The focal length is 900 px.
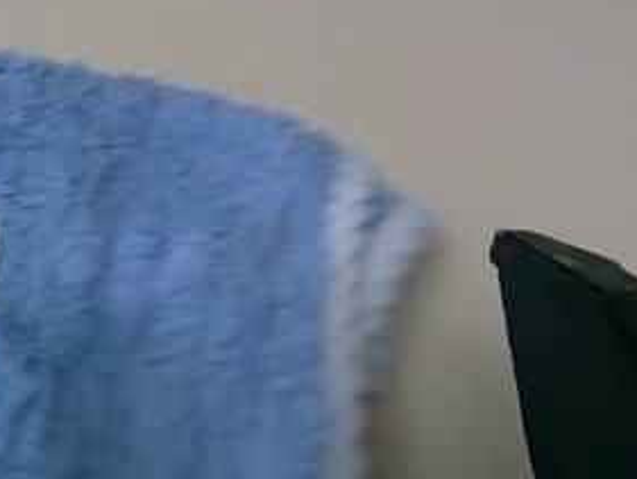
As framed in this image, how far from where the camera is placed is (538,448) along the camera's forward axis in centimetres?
11.8

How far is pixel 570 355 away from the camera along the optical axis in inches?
4.38

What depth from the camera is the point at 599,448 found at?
0.103m

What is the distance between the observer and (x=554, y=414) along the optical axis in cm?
11.4

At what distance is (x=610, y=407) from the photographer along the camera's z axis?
10.1cm

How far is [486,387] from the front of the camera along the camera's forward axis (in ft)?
0.694

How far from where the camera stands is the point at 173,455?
0.184 m

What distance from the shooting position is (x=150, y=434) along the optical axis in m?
0.184
